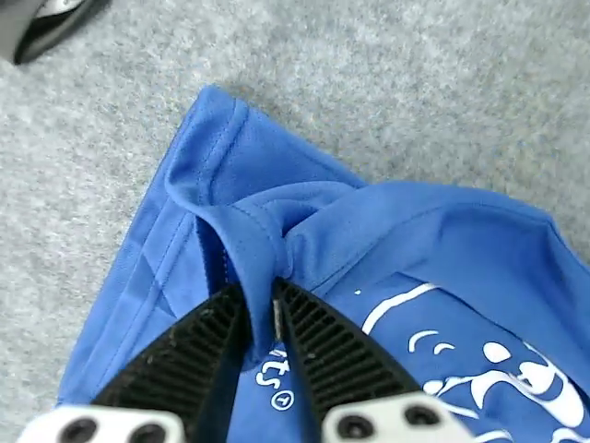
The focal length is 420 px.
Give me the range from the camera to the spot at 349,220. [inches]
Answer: It's roughly 6.5 in from the lens.
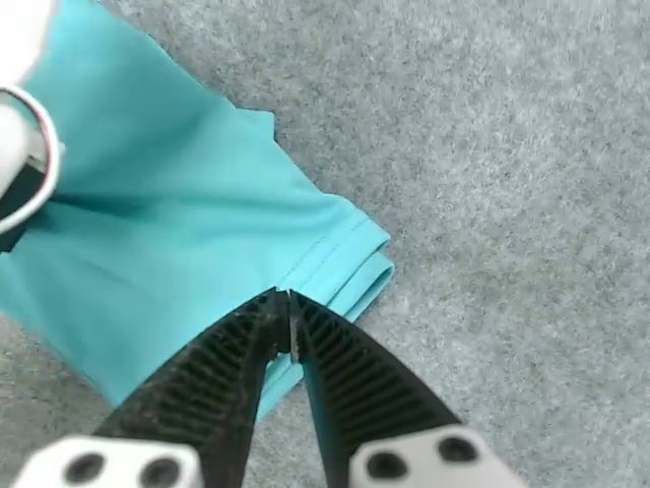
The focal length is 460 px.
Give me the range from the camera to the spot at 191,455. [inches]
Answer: It's roughly 2.9 in from the lens.
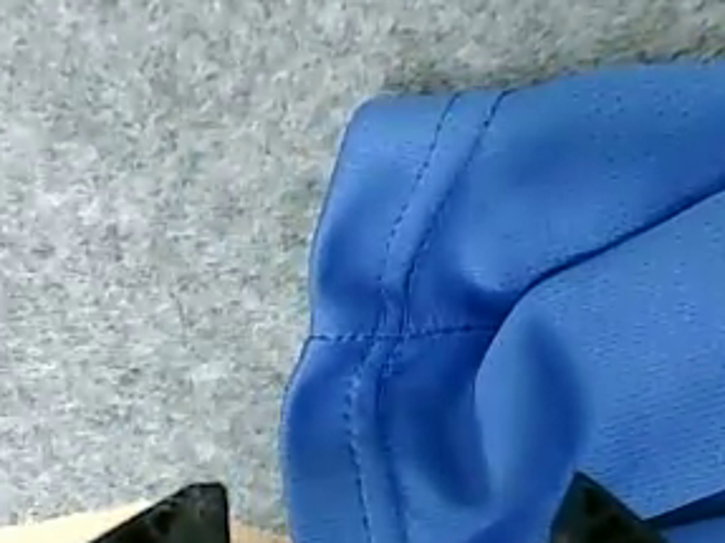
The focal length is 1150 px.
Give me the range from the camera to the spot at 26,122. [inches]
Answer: It's roughly 7.1 in from the lens.
